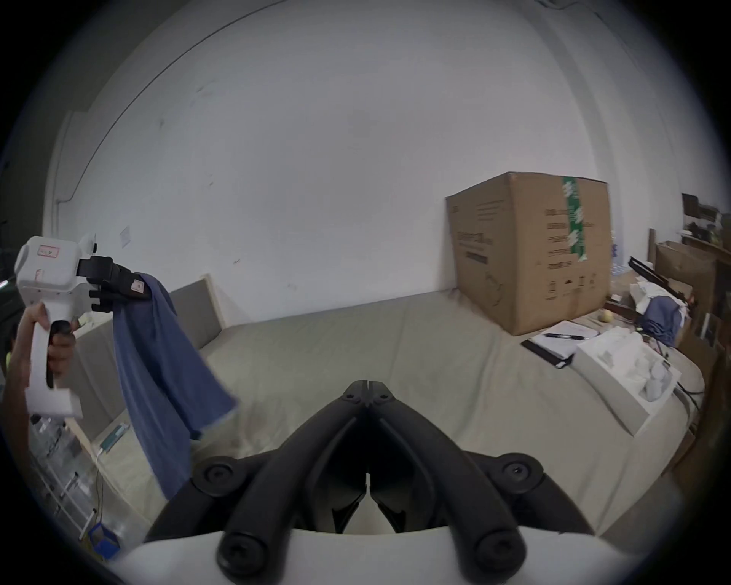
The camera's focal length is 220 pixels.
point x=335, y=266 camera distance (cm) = 116.7
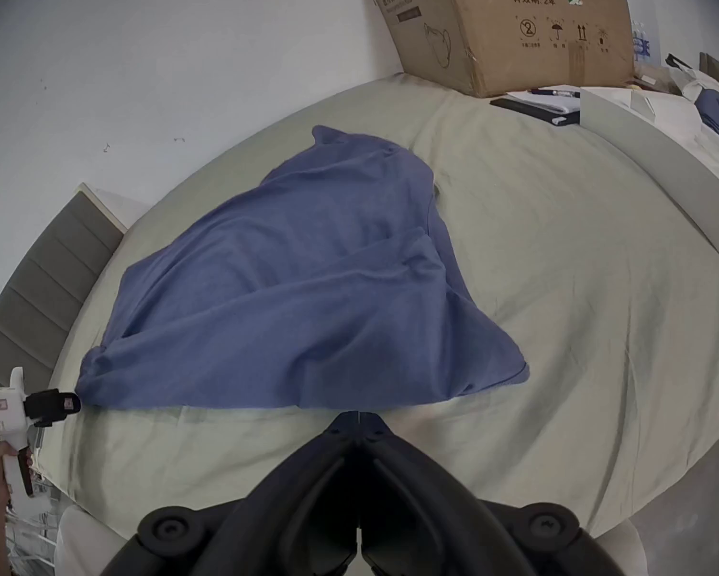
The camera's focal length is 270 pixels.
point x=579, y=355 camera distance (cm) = 12.8
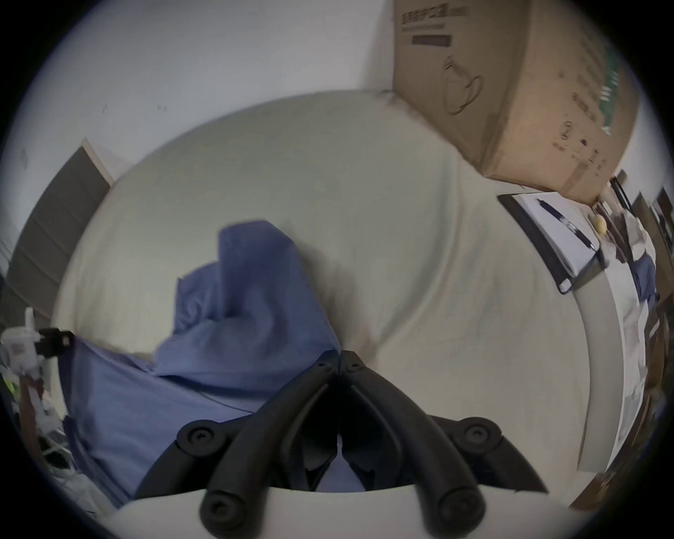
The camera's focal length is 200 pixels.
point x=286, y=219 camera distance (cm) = 20.7
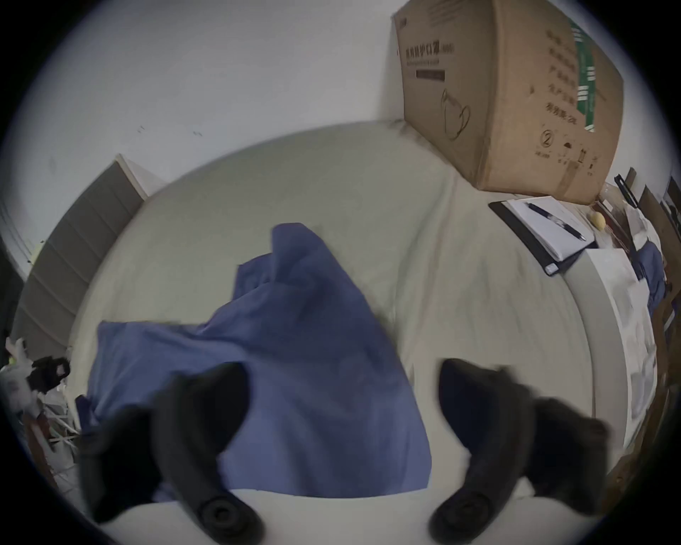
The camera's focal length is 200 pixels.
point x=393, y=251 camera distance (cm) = 24.6
